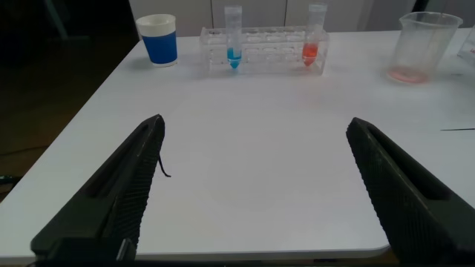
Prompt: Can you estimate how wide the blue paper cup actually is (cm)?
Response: Best guess: 6.5 centimeters.

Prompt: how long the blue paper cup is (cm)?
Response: Approximately 10.8 centimeters.

